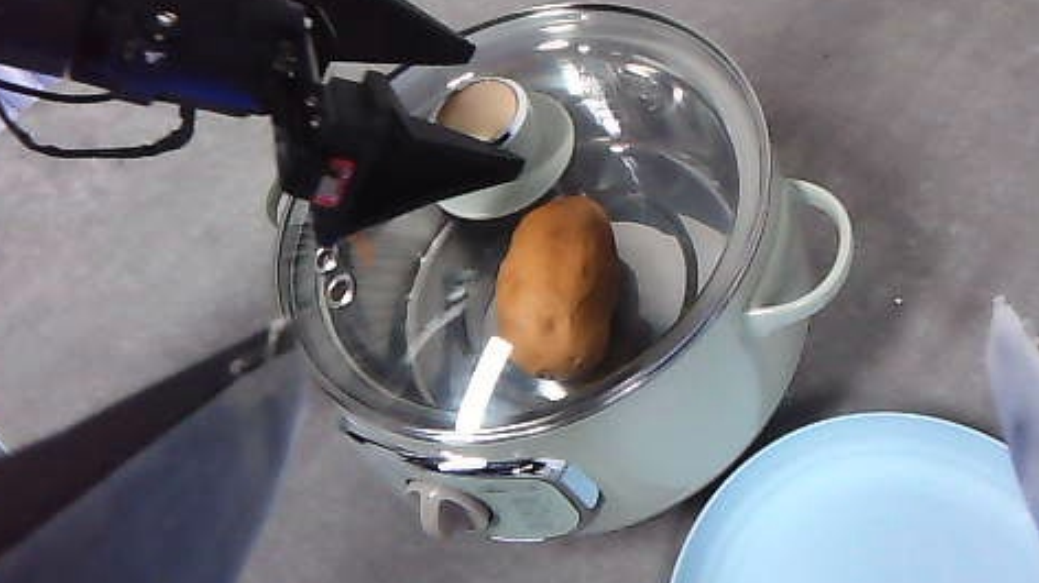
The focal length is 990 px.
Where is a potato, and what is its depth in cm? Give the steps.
Location: (560, 280)
Edge pixels: (542, 376), (577, 194)
Apparent size = √((577 - 542)² + (376 - 194)²) = 185 px
True size ≈ 9.1 cm
Depth = focal length · true size / apparent size = 990 · 9.1 / 185 = 48.7 cm
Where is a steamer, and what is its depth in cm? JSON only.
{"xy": [683, 403], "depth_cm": 41.9}
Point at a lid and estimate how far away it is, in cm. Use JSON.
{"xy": [661, 126], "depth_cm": 52.9}
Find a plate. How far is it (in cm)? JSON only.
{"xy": [879, 559], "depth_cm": 45.6}
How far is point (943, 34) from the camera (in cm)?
64.2
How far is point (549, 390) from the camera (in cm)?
49.1
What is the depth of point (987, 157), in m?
0.578
